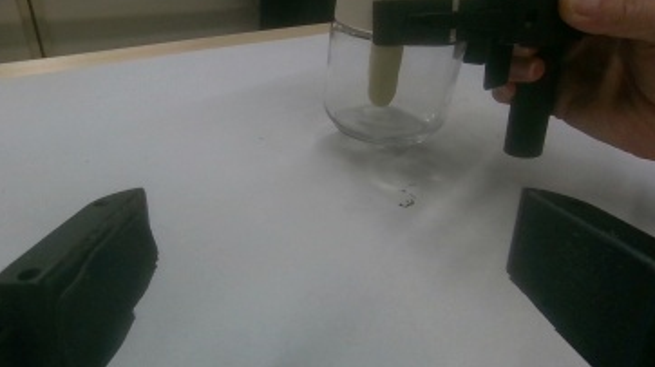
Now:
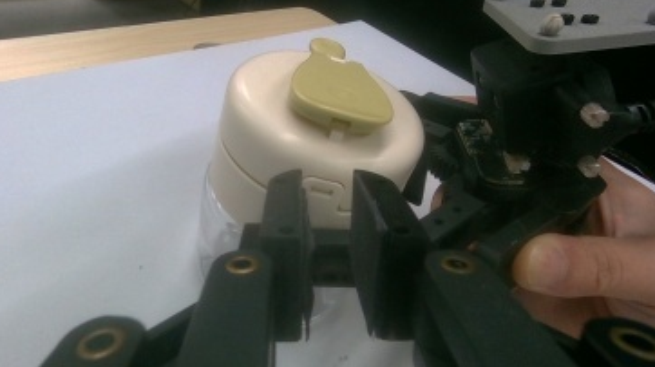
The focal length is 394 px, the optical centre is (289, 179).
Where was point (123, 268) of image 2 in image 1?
[250, 139]
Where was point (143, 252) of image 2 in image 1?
[261, 132]
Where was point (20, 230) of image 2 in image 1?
[181, 121]
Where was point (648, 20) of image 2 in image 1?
out of view
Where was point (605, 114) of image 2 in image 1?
out of view
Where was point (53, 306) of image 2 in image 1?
[210, 152]
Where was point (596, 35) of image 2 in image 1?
out of view
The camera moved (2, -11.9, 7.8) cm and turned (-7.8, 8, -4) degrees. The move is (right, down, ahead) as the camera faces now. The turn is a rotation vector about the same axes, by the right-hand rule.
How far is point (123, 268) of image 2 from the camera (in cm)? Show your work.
Match in image 1: (250, 139)
Lens distortion: small
With the camera's turn undone = (250, 139) rotated by (7.8, -8, 4) degrees = (197, 77)
Shift in y = 77 - 268 = -191 px
Pixels from centre = 77 - 179 = -102 px
Depth = (focal length × move down - pixels from centre × move ahead) / shift = (394 × (-11.9) - (-102) × 7.8) / (-191) = (-4688.6 - (-795.6)) / (-191) = -3893 / (-191) = 20.4 cm
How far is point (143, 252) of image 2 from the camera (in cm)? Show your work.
Match in image 1: (261, 132)
Lens distortion: small
With the camera's turn undone = (261, 132) rotated by (7.8, -8, 4) degrees = (209, 71)
Shift in y = 71 - 252 = -181 px
Pixels from centre = 71 - 179 = -108 px
Depth = (focal length × move down - pixels from centre × move ahead) / shift = (394 × (-11.9) - (-108) × 7.8) / (-181) = (-4688.6 - (-842.4)) / (-181) = -3846.2 / (-181) = 21.2 cm
